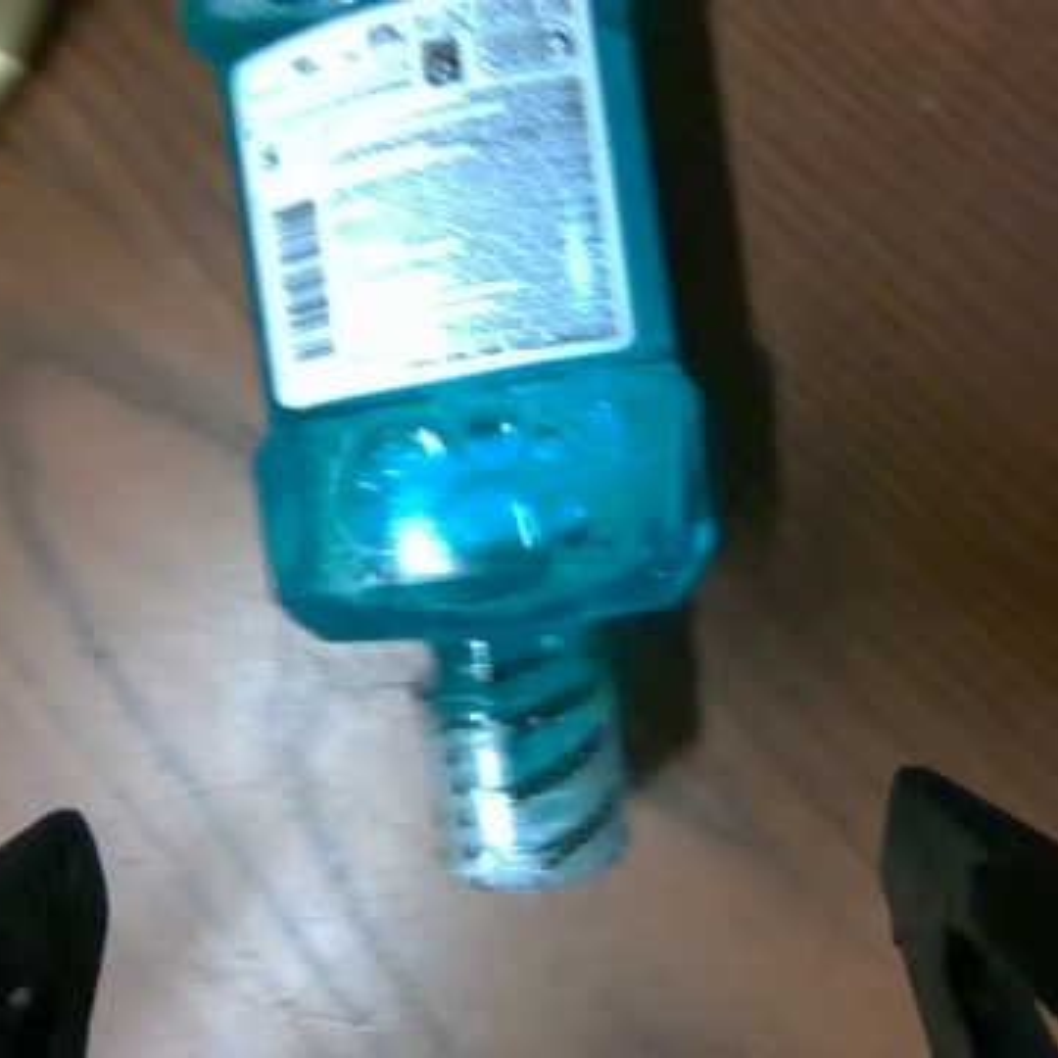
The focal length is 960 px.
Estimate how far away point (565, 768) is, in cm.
14.0
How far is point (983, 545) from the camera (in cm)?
15.6
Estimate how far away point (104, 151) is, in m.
0.19
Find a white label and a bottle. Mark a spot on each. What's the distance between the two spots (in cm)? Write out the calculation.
White label: pixel (421, 121), depth ~ 12.8 cm
Bottle: pixel (486, 512), depth ~ 13.2 cm
Difference in the image plane ~ 5.3 cm
Depth difference = 13.2 - 12.8 = 0.4 cm
Distance = sqrt(difference in the image plane**2 + depth difference**2) = sqrt(5.3**2 + 0.4**2) = 5.3 cm
